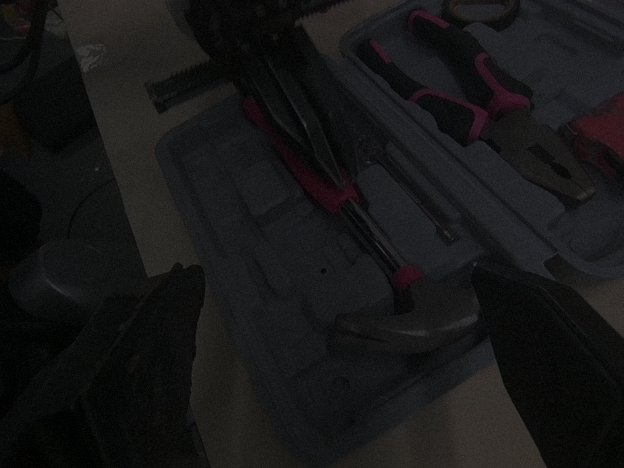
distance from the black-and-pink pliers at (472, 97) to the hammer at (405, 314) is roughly 12.9 cm
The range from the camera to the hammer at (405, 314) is 14.4 cm.
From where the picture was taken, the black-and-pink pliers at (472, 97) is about 20.3 cm away.
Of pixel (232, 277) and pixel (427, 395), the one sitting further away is pixel (232, 277).
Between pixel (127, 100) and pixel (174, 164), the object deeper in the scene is pixel (127, 100).
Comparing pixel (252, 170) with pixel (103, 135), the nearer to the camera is pixel (252, 170).
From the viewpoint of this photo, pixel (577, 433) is 6.2 cm away.
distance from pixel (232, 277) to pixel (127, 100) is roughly 19.3 cm
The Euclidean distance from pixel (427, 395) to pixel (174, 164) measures 17.6 cm.
